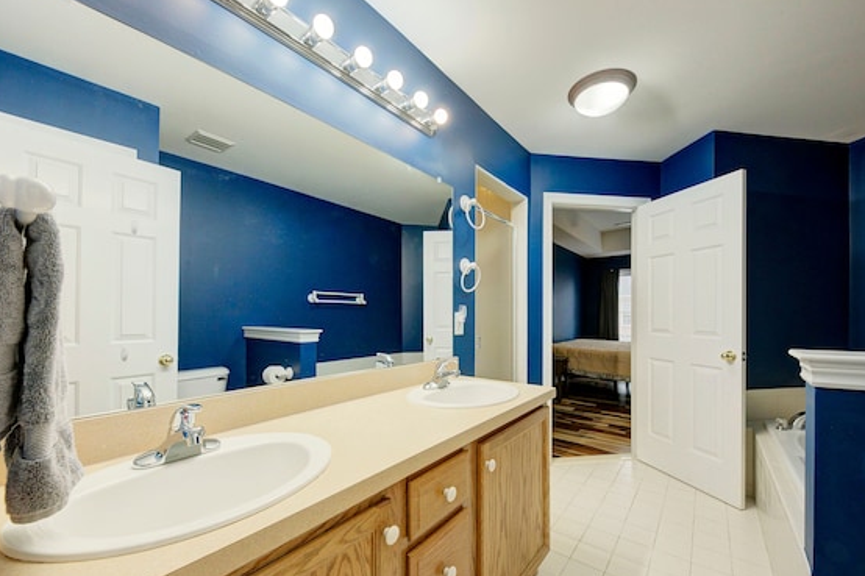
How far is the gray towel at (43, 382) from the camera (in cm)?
41.6
